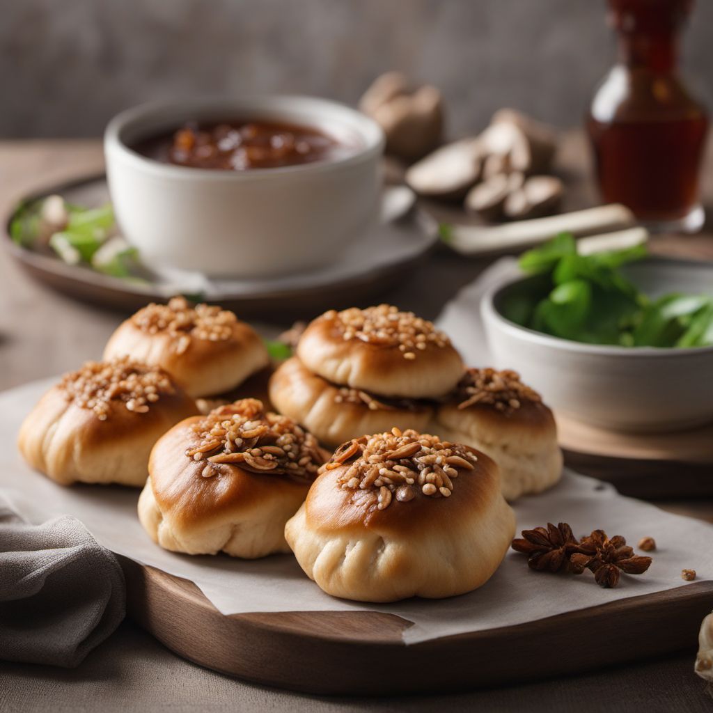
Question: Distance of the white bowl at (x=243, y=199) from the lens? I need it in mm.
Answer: about 655 millimetres

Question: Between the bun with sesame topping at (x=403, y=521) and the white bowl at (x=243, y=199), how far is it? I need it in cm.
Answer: about 22.7 centimetres

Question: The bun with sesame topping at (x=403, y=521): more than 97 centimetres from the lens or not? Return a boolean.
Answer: false

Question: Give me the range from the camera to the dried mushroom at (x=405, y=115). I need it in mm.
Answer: about 838 millimetres

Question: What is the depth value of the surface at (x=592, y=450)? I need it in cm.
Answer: about 54.9 centimetres

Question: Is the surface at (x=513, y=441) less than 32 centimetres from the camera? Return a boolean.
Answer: false

